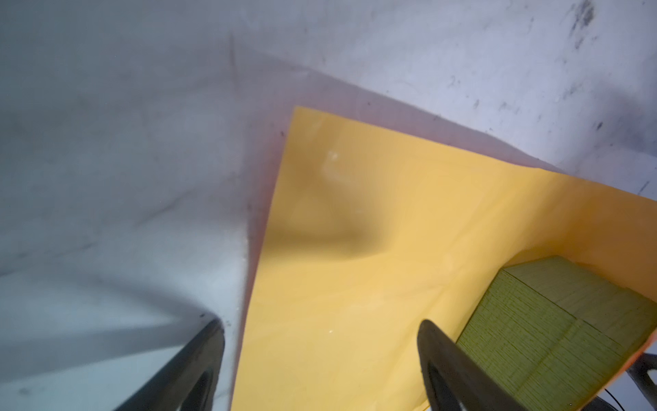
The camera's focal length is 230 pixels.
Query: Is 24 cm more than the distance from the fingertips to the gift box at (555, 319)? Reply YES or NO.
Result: YES
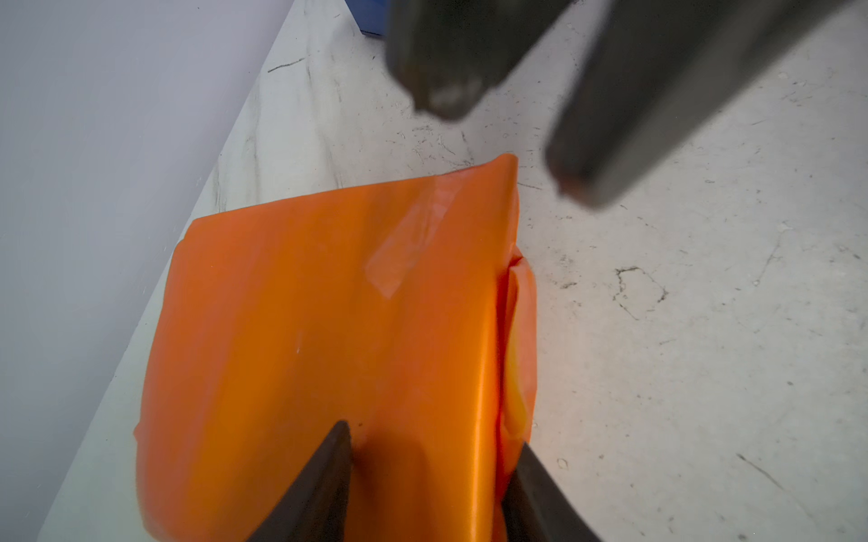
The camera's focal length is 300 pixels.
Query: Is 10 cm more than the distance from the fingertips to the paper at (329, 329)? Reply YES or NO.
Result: YES
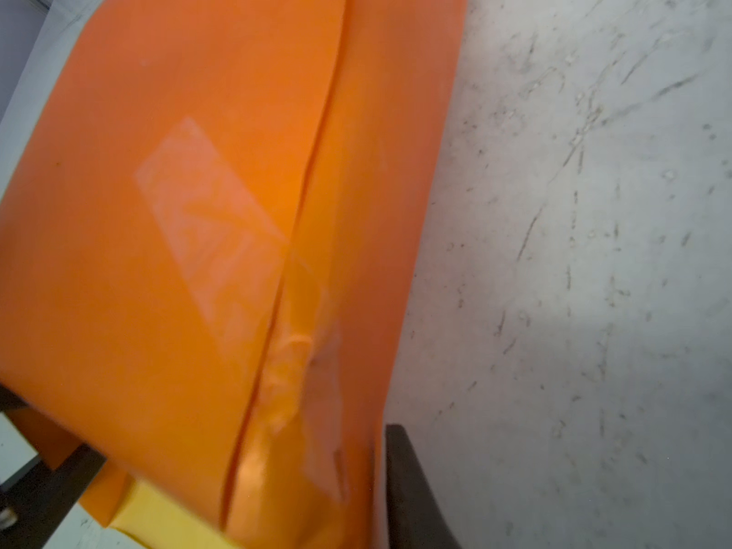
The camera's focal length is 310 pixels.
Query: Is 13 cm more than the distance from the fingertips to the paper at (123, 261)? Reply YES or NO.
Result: YES
